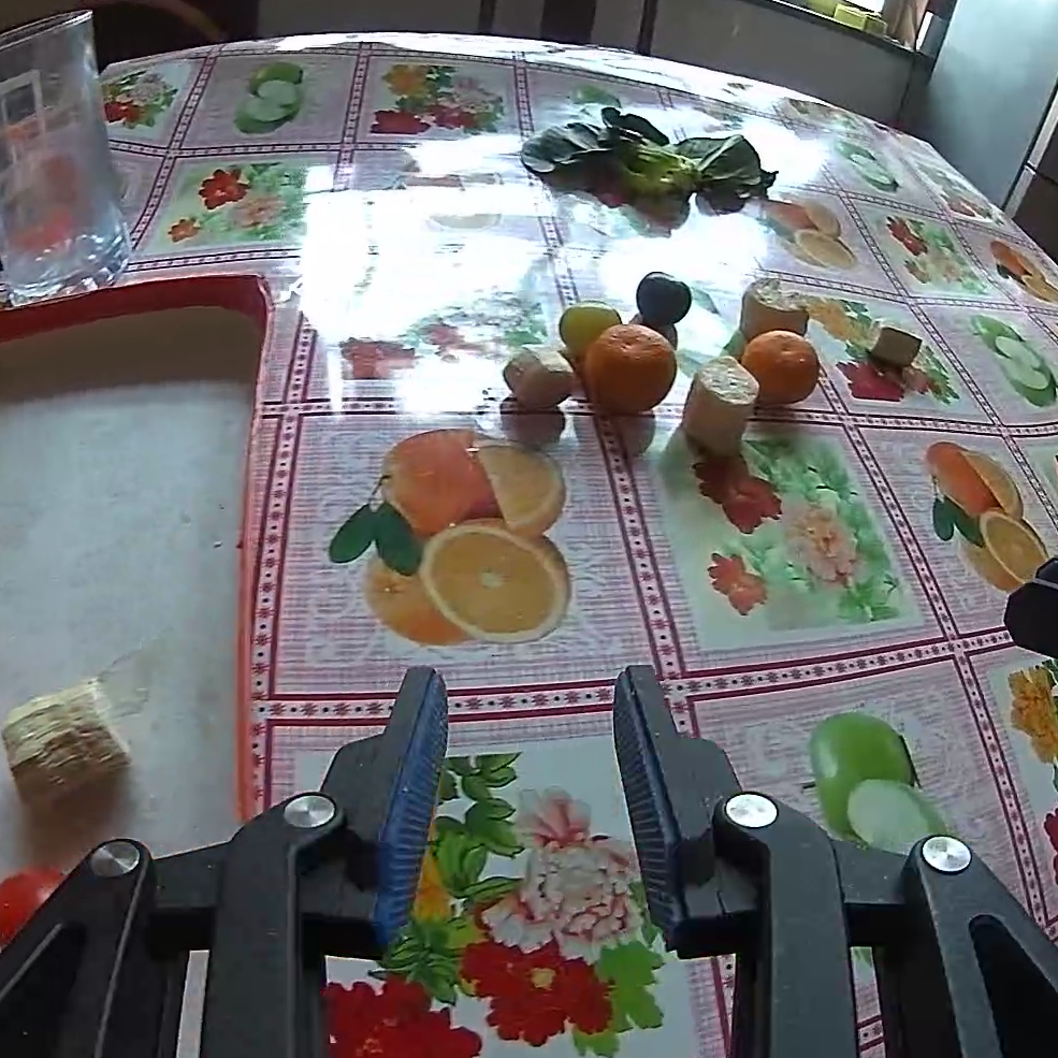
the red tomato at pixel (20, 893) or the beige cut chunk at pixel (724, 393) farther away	The beige cut chunk.
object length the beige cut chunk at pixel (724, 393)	38 mm.
